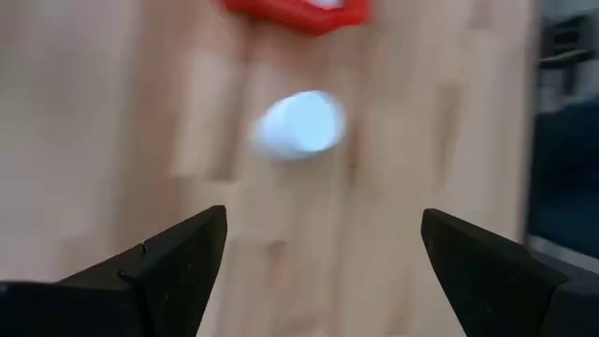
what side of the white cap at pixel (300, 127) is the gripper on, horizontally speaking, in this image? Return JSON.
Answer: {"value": "right"}
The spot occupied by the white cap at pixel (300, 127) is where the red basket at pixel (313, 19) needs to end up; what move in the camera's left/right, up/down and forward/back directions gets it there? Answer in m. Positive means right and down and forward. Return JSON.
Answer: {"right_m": -0.009, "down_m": 0.087, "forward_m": -0.049}
